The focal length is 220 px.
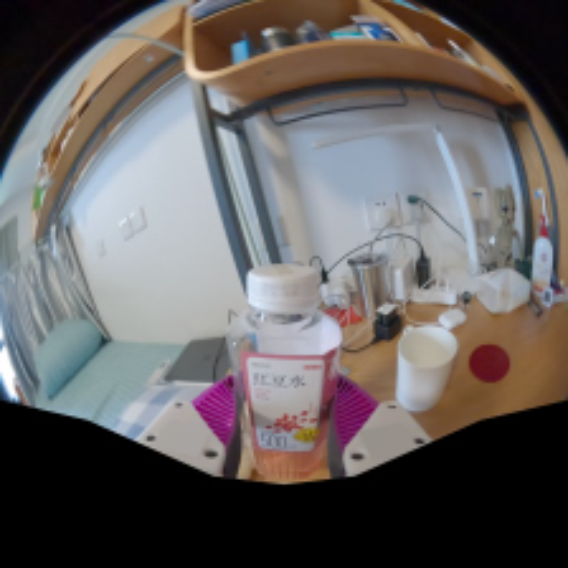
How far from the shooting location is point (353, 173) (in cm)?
37.6

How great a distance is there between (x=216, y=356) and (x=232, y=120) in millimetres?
509

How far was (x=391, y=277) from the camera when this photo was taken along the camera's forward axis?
0.331 meters

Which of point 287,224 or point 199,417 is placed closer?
point 199,417

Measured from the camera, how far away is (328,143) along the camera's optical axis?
0.284 m

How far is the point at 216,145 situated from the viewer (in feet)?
0.838

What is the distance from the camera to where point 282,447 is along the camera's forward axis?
104 millimetres

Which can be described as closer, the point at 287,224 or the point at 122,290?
the point at 287,224

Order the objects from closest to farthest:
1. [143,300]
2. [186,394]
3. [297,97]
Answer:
1. [297,97]
2. [186,394]
3. [143,300]

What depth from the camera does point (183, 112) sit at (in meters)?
0.407

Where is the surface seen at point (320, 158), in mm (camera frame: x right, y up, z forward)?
(70, 243, 380)

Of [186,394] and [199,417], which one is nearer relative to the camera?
[199,417]

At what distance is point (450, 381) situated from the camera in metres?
0.181

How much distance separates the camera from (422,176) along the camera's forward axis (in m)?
0.338

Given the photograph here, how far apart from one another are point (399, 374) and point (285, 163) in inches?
16.10

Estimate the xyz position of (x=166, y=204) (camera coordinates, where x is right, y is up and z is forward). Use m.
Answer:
(-0.318, 0.212, 0.506)

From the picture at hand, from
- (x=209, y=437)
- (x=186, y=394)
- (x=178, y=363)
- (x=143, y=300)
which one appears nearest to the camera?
(x=209, y=437)

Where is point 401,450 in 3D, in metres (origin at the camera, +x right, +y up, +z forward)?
(0.045, -0.065, 0.057)

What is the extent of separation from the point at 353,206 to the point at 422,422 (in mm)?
378

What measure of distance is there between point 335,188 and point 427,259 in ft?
0.712

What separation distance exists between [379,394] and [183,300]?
0.557 m

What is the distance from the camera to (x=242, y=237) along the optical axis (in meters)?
0.304

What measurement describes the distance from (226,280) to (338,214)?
0.305m
